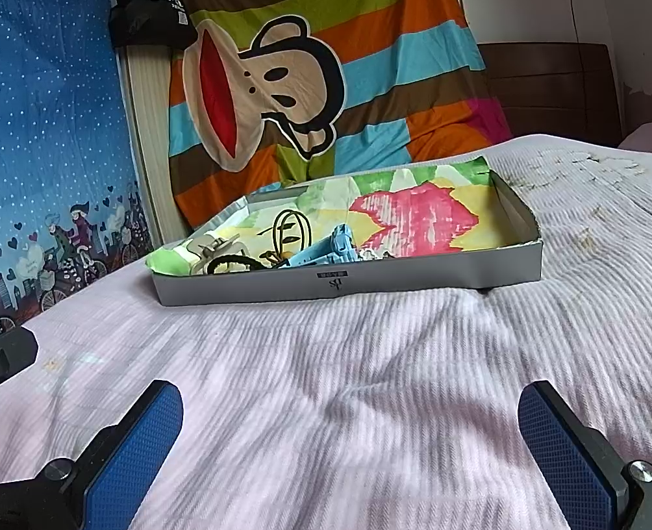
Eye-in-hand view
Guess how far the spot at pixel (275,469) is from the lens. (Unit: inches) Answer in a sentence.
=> Judging by eye, the spot at pixel (275,469) is 6.9 inches from the camera.
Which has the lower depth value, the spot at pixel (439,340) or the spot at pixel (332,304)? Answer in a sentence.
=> Comparing how far the spot at pixel (439,340) and the spot at pixel (332,304) are from the camera, the nearer is the spot at pixel (439,340).
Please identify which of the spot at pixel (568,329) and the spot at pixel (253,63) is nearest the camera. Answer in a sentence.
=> Comparing the spot at pixel (568,329) with the spot at pixel (253,63), the nearer to the camera is the spot at pixel (568,329).
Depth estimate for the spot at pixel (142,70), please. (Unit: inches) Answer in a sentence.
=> The spot at pixel (142,70) sits 51.5 inches from the camera.
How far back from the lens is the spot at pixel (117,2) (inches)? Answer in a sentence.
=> The distance between the lens and the spot at pixel (117,2) is 42.5 inches.
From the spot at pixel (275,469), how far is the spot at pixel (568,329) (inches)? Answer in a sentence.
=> The Euclidean distance from the spot at pixel (275,469) to the spot at pixel (568,329) measures 6.8 inches.
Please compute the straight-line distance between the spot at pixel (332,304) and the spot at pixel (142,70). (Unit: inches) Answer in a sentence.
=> A straight line from the spot at pixel (332,304) to the spot at pixel (142,70) would be 57.9 inches long.
